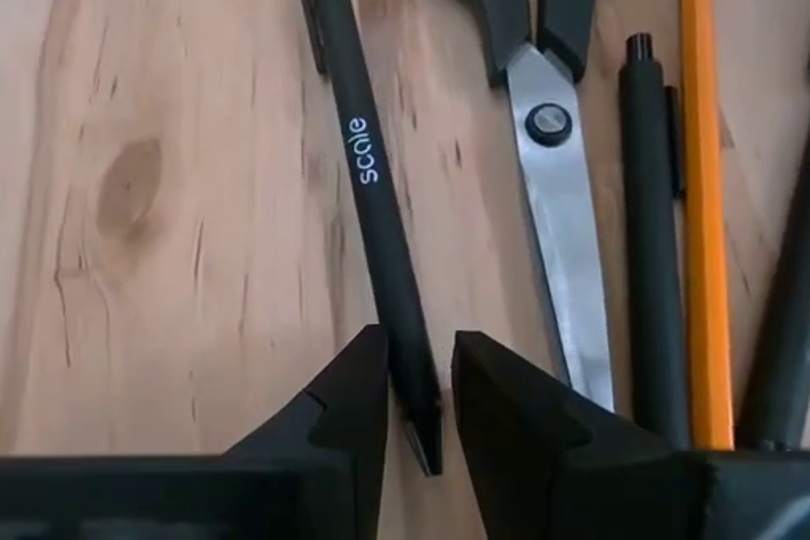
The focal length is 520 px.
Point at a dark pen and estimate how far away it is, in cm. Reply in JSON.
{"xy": [650, 145], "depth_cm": 12.1}
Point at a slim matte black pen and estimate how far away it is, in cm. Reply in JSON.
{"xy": [340, 62], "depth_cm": 13.3}
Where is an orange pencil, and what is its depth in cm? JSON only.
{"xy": [707, 256], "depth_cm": 11.2}
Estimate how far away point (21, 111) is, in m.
0.152
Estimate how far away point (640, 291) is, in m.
0.112
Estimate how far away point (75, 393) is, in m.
0.122
